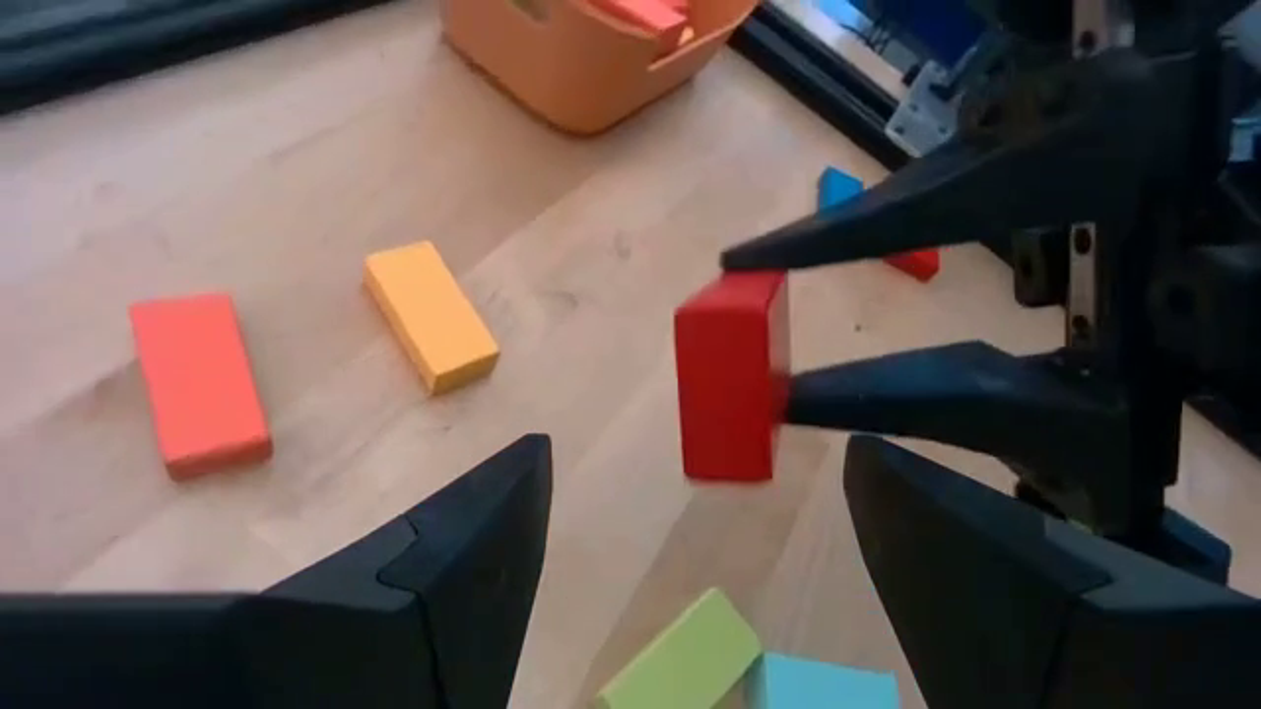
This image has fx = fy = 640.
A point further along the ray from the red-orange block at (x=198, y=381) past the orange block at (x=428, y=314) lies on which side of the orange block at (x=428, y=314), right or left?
Right.

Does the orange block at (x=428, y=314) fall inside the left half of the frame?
Yes.

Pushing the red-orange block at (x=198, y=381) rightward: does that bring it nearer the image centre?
Yes.

